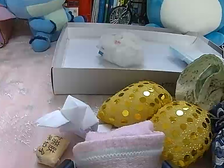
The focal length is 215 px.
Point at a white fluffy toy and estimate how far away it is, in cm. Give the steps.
Position in the image: (121, 48)
Opposite edges: (100, 51), (142, 48)
Size in the image = √((142 - 100)² + (51 - 48)²) = 42 px
Physical size ≈ 6.4 cm
Depth = focal length · physical size / size in the image = 215 · 6.4 / 42 = 32.8 cm
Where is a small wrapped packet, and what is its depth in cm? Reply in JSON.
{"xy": [52, 150], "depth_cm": 16.5}
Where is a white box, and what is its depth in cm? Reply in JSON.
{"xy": [109, 80], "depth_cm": 24.2}
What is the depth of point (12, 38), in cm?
40.5
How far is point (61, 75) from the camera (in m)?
0.231
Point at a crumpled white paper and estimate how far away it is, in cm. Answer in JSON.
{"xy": [72, 116], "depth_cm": 17.3}
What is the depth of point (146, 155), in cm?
13.1
